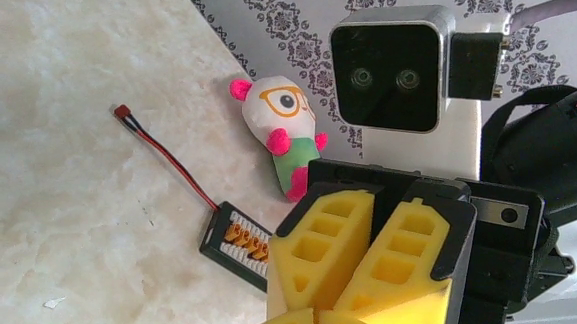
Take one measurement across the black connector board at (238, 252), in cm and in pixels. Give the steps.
Real size: about 6.5 cm
Edge pixels: (228, 269), (257, 223)
Apparent size = sqrt((257 - 228)^2 + (269 - 223)^2) = 54 px
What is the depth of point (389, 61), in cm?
14.2
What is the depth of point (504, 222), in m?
0.156
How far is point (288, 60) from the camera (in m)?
0.685
